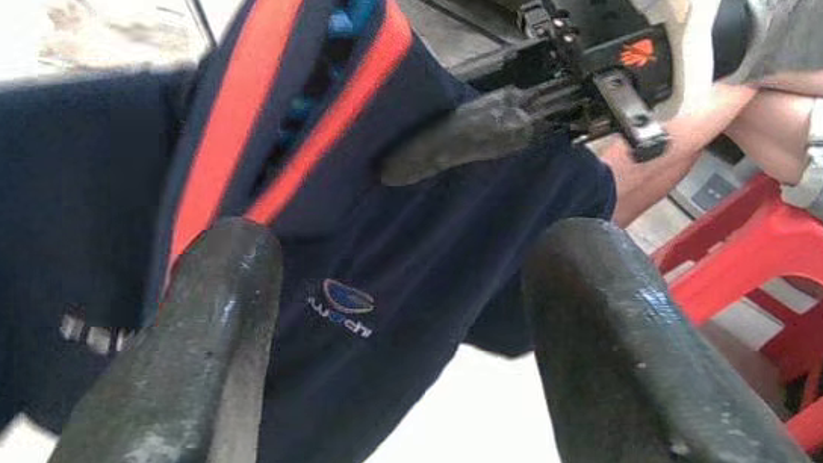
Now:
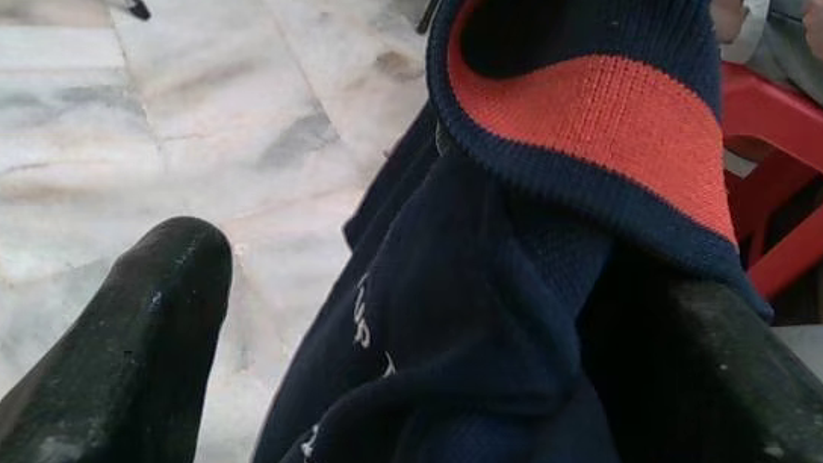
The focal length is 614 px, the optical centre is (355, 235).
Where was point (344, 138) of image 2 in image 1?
hidden
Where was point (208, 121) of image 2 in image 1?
hidden
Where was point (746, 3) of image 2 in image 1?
[810, 152]
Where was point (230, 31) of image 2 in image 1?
hidden
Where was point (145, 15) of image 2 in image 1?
hidden
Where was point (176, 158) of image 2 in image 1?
hidden
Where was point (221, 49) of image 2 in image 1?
hidden
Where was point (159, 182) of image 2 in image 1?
hidden
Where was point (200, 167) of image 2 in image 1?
hidden
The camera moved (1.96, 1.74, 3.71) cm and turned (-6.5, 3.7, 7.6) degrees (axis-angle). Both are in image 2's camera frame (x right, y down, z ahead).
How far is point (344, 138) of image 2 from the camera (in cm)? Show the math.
In image 1: hidden, so can't triangulate
Depth by eye ≈ 109.6 cm
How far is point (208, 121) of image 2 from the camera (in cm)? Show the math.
In image 1: hidden, so can't triangulate
Depth by eye ≈ 103.8 cm
